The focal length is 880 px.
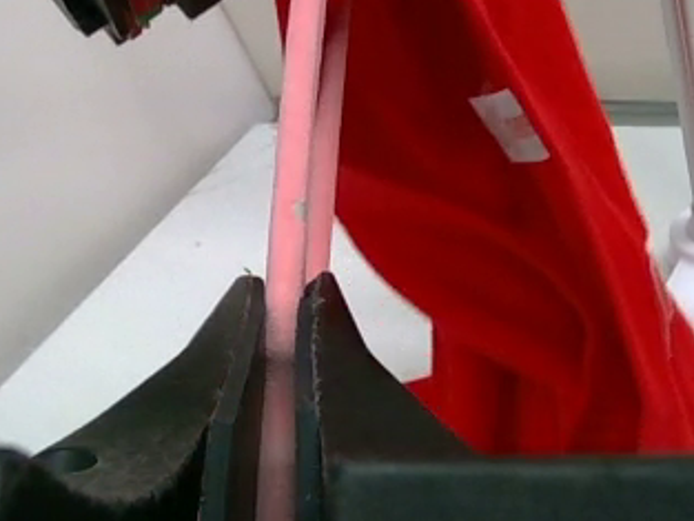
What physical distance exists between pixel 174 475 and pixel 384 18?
0.157 m

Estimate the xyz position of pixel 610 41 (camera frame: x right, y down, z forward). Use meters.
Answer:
(0.214, -0.179, 0.706)

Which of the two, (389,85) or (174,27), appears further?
(174,27)

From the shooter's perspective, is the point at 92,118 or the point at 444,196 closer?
the point at 444,196

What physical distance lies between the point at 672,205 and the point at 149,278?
1.482 ft

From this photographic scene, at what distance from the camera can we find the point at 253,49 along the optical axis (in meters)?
0.949

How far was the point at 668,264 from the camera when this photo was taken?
56.2 cm

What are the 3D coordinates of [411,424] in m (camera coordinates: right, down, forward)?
(0.006, 0.016, 0.088)

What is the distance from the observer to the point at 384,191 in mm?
221

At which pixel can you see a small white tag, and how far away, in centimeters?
(508,123), 21.1 centimeters

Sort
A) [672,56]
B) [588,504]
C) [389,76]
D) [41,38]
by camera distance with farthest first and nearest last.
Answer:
[41,38]
[672,56]
[389,76]
[588,504]

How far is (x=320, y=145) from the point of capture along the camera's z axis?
0.164 meters

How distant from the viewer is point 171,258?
31.98 inches

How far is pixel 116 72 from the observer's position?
0.842 metres

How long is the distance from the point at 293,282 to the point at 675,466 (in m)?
0.102

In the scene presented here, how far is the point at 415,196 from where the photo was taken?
0.728 ft

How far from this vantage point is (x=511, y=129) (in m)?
0.212

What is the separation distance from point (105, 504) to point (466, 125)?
18.3cm
